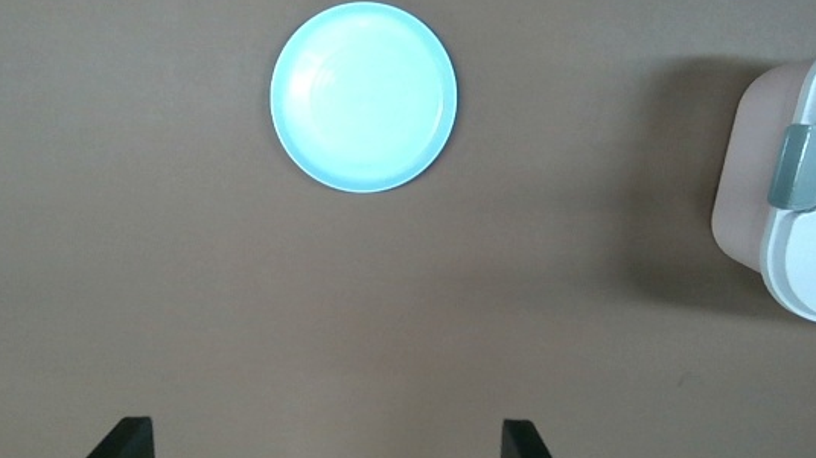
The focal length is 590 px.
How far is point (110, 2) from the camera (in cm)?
59.9
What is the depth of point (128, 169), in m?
0.630
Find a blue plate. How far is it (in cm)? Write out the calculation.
Position in the image: (364, 87)
Edges: (363, 2), (363, 192)
Size in the image = 192 - 2 = 190 px
Actual size ≈ 18.6 cm
Distance from the camera = focal length * actual size / size in the image = 590 * 18.6 / 190 = 57.8 cm
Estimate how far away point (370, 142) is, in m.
0.605
